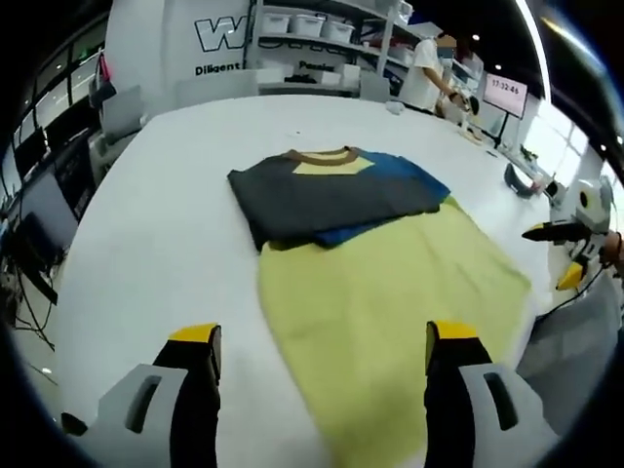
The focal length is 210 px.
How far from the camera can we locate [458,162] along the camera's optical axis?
0.584 meters

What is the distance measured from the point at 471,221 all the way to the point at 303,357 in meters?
0.362

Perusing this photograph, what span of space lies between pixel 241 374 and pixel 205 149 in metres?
0.540

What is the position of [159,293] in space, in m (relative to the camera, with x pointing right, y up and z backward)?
(-0.171, -0.065, -0.170)

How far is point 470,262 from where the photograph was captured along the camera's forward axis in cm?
23.3

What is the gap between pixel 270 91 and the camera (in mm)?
1663

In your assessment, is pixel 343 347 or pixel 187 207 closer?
pixel 343 347

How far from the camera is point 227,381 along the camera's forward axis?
0.406 feet

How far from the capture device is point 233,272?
20.5cm

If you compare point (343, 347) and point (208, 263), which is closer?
point (343, 347)

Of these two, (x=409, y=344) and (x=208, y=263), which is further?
(x=208, y=263)

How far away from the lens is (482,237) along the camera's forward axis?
10.91 inches

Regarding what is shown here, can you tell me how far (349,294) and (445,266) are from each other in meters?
0.137

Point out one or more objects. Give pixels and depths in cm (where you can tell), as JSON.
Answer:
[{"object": "garment", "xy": [327, 190]}, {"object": "yellow template", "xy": [390, 292], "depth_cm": 19.8}, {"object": "white table", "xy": [146, 225], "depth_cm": 24.5}]

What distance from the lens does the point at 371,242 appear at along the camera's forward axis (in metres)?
0.246

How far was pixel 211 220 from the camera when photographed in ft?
0.860

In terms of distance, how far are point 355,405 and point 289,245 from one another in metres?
0.177

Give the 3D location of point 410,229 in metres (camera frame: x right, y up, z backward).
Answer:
(0.133, 0.006, -0.270)
